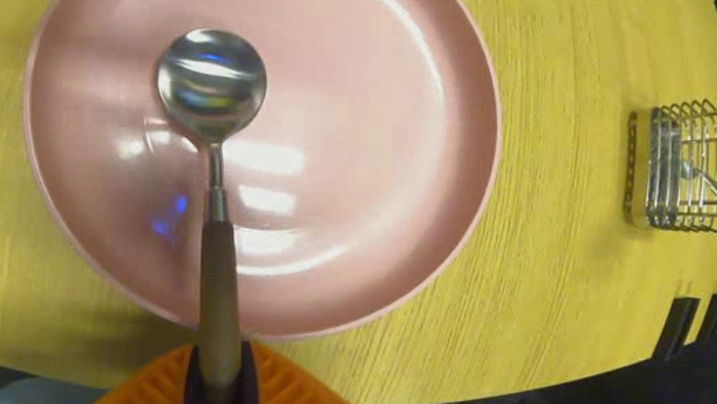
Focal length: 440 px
Depth of the plate seen at (x=381, y=76) from the viewer? No need to be exact.

The camera sees the plate seen at (x=381, y=76) at a depth of 8 inches.

Depth estimate for the spoon seen at (x=212, y=83), please. No need to be exact.

The spoon seen at (x=212, y=83) is at a depth of 6 inches.

Depth of pixel (x=436, y=62) from the viewer? No need to be exact.

The picture puts pixel (x=436, y=62) at a depth of 8 inches.

Which is at less depth: pixel (x=451, y=57) or pixel (x=168, y=326)?

Between pixel (x=451, y=57) and pixel (x=168, y=326), the one that comes first in depth is pixel (x=168, y=326).

Is pixel (x=403, y=371) further away from the camera than pixel (x=319, y=298)? Write 1 for yes and 0 for no.

1

What's the distance to pixel (x=324, y=32) from the camera position? No need to be exact.

The range from the camera to pixel (x=324, y=32) is 8 inches.

What distance separates the plate seen at (x=381, y=76) from the spoon seen at (x=212, y=83)? No need to be exact.

The plate seen at (x=381, y=76) and the spoon seen at (x=212, y=83) sit about 3 inches from each other.

Under 3 inches from the camera, pixel (x=238, y=179)? Write 1 for yes and 0 for no.

0

